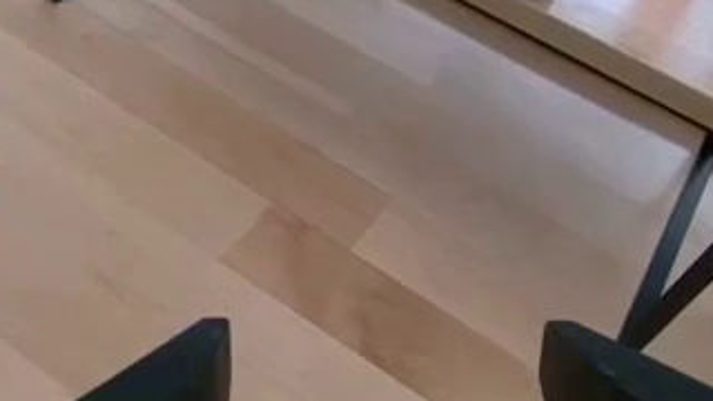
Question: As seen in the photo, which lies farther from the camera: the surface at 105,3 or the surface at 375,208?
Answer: The surface at 105,3.

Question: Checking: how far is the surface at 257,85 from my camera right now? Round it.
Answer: 44 cm.

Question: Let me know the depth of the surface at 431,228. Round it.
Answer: 40 cm.

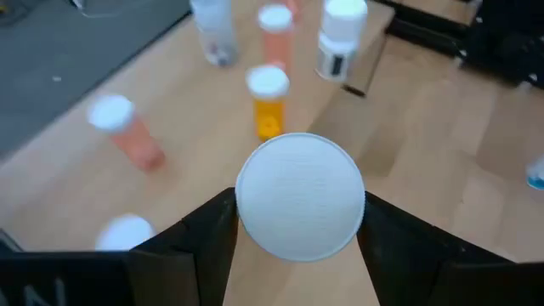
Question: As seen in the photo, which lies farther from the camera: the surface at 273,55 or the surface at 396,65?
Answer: The surface at 396,65.

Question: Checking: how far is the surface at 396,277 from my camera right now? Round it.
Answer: 8 cm.

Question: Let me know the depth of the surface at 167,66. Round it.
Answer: 28 cm.

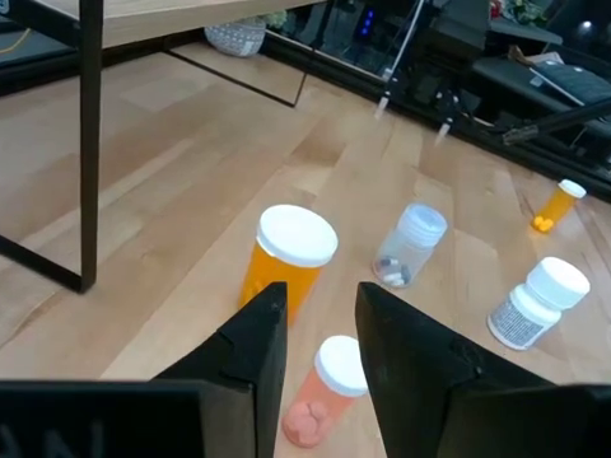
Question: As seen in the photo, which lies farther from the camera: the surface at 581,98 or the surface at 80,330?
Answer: The surface at 581,98.

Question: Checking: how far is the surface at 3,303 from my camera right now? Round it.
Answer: 21 cm.

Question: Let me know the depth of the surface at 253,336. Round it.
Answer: 7 cm.

